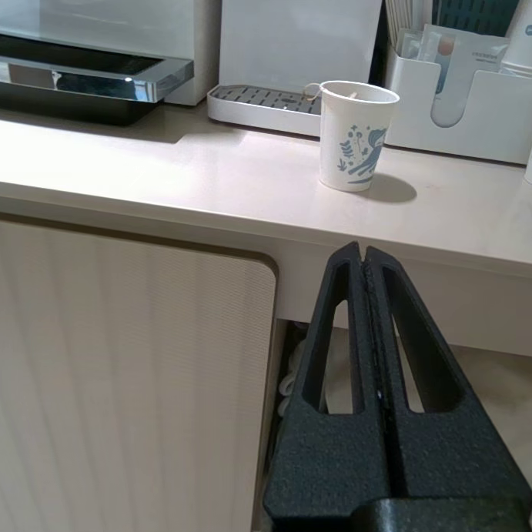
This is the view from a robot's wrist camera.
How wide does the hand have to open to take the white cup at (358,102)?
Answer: Approx. 0.060 metres.
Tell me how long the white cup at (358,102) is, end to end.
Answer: Approx. 0.107 metres.
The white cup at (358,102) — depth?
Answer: Approx. 0.434 metres.
